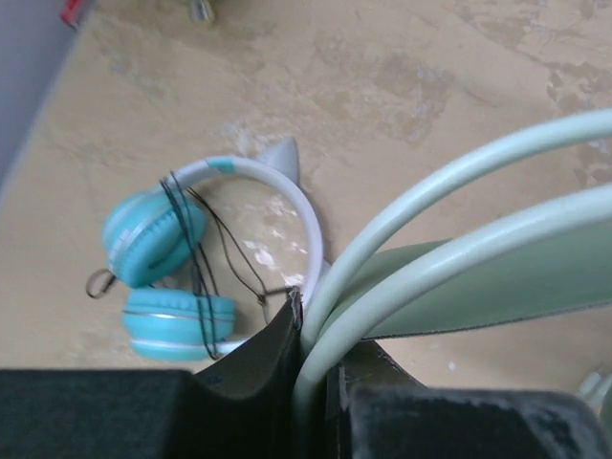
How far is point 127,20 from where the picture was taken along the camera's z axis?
1.509 ft

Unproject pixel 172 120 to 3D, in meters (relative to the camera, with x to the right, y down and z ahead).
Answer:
(-0.134, -0.110, 0.431)

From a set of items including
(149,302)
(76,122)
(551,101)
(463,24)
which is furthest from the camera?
(76,122)

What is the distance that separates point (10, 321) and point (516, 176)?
1.683 ft

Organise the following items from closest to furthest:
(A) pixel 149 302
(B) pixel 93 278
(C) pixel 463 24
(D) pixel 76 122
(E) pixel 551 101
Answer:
(A) pixel 149 302 < (E) pixel 551 101 < (C) pixel 463 24 < (B) pixel 93 278 < (D) pixel 76 122

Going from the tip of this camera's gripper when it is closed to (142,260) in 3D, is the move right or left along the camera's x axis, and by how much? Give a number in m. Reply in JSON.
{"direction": "left", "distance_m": 0.136}

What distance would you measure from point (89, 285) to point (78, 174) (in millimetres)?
116

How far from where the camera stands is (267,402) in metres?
0.071

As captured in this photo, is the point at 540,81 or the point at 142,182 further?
the point at 142,182

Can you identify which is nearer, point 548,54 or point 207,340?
point 207,340

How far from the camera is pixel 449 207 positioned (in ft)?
1.180

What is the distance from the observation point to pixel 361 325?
91mm

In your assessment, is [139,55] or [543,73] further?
[139,55]

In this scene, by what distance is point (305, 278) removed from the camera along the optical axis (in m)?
0.380

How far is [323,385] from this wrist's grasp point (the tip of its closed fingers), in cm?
5.5

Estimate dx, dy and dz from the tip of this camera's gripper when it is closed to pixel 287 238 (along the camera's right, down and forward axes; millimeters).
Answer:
(-23, -18, 241)

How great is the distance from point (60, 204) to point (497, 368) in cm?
45.4

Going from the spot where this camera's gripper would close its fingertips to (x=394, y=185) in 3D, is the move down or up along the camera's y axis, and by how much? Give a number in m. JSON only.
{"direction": "up", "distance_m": 0.067}

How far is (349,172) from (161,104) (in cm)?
21.0

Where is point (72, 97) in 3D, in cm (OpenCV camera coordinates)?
(-24.8, -14.1, 46.2)

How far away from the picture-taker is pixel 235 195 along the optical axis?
0.405 metres

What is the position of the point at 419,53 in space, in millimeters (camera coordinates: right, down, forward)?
(109, -169, 385)

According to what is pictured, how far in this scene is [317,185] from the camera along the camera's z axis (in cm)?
38.9

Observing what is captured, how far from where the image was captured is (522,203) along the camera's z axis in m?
0.346

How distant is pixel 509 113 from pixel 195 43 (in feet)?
1.054

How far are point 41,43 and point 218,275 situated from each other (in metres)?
0.338

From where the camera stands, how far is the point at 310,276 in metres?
0.350
